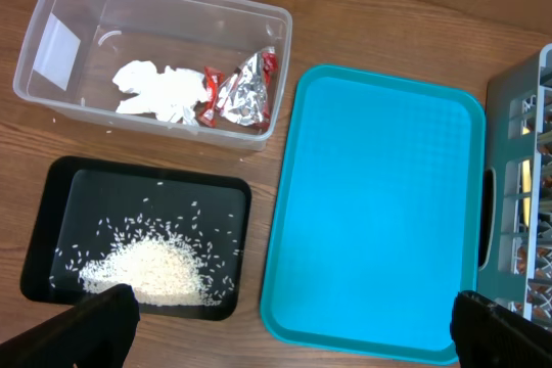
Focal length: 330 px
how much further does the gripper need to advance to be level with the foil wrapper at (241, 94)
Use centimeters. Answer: 42.4 cm more.
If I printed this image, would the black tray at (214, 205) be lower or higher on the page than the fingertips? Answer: In the image, the black tray at (214, 205) appears higher than the fingertips.
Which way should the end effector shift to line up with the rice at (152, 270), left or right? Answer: Hmm, left.
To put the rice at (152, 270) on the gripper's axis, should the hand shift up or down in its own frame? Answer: To aim directly at the rice at (152, 270), the end effector must shift, in its own frame, down.
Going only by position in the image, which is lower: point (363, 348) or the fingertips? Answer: Point (363, 348) is lower in the image.
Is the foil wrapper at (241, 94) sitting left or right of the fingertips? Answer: Left, I think.
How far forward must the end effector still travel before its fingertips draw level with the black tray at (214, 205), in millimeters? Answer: Estimated 348 mm.
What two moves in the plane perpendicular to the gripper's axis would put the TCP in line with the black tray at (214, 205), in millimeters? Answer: It's 118 mm to the left and 167 mm down in the gripper's frame.
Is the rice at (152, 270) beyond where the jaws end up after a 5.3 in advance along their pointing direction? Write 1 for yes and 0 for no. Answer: 1
